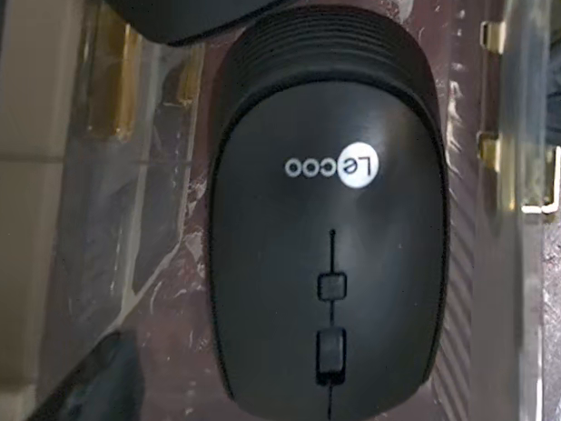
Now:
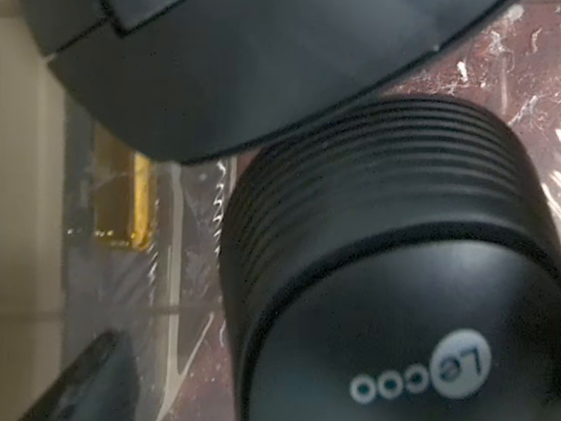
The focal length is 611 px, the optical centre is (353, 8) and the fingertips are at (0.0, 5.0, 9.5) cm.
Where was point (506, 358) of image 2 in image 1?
[387, 166]
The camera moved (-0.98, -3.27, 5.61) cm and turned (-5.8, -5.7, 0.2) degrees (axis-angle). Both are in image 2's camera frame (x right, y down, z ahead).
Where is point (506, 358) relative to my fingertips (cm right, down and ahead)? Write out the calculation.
Same point in image 1: (387, 166)
Lens distortion: small
Without the rotation = (387, 166) rotated by (5.8, 5.7, -0.2) degrees = (448, 103)
Disparity in y = 103 − 358 = -255 px
Pixels from centre = 103 − 8 = 95 px
Depth = (focal length × move down − pixels from centre × move ahead) ÷ disparity = (611 × (-3.27) − 95 × 5.61) ÷ (-255) = (-1997.97 − 532.95) ÷ (-255) = -2530.92 ÷ (-255) = 9.9 cm
Right of the camera ≈ 2.5 cm
Down from the camera ≈ 5.3 cm
Offset = (right, down, depth) − fingertips = (2.5, 5.3, 9.9) − (0.0, 5.0, 9.5) = (2.5, 0.3, 0.4) cm
Between the fingers? maybe
